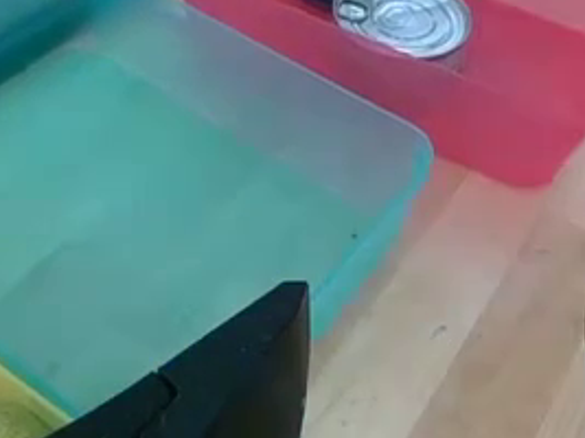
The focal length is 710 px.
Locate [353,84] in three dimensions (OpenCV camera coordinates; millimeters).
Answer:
(35, -75, 392)

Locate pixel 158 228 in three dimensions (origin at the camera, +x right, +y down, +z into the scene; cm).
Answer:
(-6.5, 0.4, 36.7)

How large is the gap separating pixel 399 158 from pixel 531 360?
0.114 m

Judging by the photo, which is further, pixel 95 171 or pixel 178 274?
pixel 95 171

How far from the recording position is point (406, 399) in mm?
314

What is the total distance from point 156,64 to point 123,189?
0.288 ft

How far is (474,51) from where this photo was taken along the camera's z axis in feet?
1.502

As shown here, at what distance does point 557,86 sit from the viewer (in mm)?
439

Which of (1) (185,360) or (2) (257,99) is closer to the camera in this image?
(1) (185,360)

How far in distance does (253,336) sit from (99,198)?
1.005 feet

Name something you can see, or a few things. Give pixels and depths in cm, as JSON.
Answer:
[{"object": "teal bin", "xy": [93, 174], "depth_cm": 38.6}]

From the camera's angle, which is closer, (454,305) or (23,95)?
(454,305)

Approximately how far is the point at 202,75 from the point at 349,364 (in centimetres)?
18.4

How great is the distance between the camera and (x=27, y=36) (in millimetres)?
418

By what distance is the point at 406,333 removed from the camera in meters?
0.333

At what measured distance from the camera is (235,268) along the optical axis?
1.159 feet

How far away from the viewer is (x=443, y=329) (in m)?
0.335

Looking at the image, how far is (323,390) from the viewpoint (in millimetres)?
316
